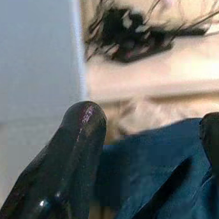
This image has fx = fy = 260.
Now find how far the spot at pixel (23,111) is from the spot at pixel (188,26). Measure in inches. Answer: ~30.3 inches
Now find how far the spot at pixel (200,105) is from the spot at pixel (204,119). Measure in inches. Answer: ~21.2 inches
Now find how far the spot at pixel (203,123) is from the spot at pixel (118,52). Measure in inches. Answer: ~26.6 inches
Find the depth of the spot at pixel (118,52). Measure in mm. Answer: ~757 millimetres
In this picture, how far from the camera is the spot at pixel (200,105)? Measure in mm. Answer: ~609 millimetres
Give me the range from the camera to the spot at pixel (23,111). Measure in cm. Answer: ~32.9 centimetres
